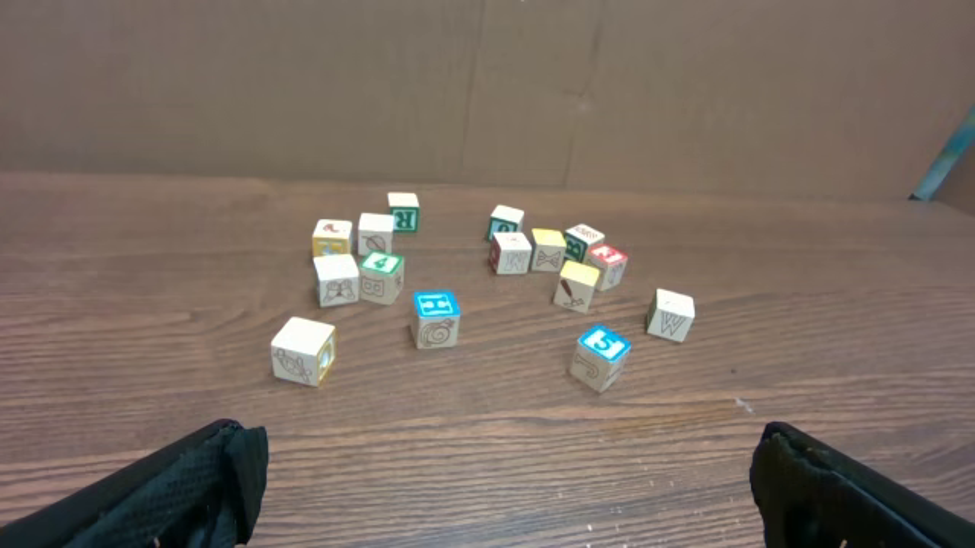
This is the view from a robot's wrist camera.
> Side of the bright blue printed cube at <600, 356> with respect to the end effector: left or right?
Right, judging by the image.
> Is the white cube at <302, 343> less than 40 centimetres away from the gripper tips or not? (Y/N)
Y
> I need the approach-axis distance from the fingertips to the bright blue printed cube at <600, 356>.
Around 21.4 centimetres forward.
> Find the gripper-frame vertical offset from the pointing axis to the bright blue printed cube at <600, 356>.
Go 13.1 centimetres down.
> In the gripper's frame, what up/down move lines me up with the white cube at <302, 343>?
You'd move 10.3 centimetres down.
